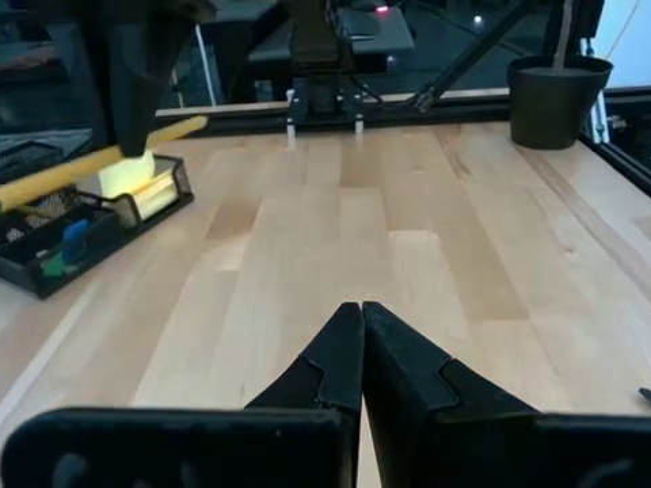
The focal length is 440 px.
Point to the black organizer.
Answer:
(80, 222)

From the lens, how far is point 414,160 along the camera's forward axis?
581mm

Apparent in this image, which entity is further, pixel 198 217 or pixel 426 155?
pixel 426 155

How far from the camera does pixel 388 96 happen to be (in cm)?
77.1

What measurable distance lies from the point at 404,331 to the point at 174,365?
0.874 ft

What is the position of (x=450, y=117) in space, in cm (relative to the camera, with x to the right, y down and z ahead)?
(19.4, -19.7, 68.6)

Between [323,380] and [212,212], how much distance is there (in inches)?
18.03

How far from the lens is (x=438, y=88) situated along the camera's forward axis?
668 mm

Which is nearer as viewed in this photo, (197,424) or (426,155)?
(197,424)

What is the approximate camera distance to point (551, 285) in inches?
14.22

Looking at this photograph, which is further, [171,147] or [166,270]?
[171,147]

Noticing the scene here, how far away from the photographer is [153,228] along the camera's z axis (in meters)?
0.476

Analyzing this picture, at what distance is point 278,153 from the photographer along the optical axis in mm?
629

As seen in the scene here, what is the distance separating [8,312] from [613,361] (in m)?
0.473

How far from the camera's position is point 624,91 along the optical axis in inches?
27.16

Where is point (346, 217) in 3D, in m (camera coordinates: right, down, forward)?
(0.022, -0.028, 0.471)

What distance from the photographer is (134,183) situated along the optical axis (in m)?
0.470

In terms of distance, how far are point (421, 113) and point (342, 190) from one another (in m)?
0.251
